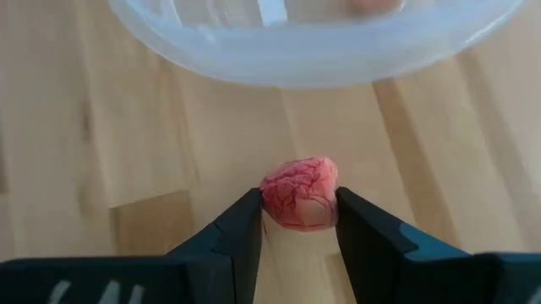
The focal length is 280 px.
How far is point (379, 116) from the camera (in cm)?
13.1
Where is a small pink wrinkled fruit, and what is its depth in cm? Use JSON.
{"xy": [299, 193], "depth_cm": 10.0}
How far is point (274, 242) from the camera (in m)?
0.12
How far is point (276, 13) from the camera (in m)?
0.14
